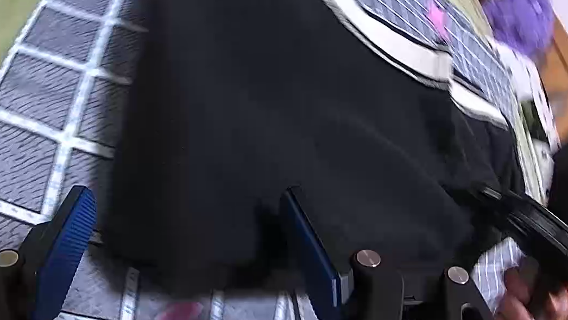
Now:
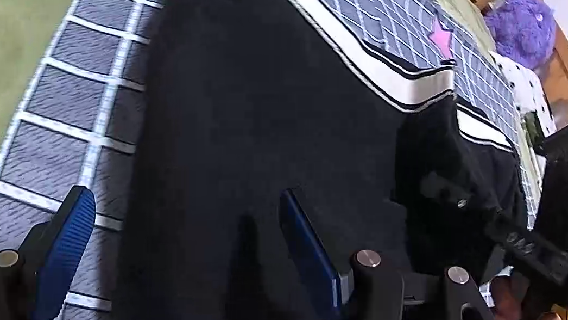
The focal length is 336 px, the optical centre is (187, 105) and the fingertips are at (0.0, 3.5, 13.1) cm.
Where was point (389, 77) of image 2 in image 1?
[387, 36]
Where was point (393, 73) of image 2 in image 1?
[391, 34]
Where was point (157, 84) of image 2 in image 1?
[153, 27]
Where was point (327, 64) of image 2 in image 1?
[321, 20]
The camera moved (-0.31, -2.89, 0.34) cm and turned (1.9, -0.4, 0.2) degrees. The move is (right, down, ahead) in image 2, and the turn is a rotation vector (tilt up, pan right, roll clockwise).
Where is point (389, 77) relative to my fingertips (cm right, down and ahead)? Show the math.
Same point in image 1: (387, 36)
Lens distortion: too large to triangulate
Depth by eye ≈ 24.7 cm
Right of the camera ≈ 17.2 cm
Down from the camera ≈ -2.4 cm
Offset = (right, down, depth) - fingertips = (17.2, -2.4, 24.7) - (0.0, 3.5, 13.1) = (17.2, -5.9, 11.6) cm
Between the fingers? no
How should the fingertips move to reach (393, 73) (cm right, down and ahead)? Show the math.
Same point in image 1: (391, 34)
Lens distortion: too large to triangulate
Depth by eye ≈ 25.0 cm
Right of the camera ≈ 17.9 cm
Down from the camera ≈ -2.8 cm
Offset = (right, down, depth) - fingertips = (17.9, -2.8, 25.0) - (0.0, 3.5, 13.1) = (17.9, -6.3, 11.9) cm
Between the fingers? no
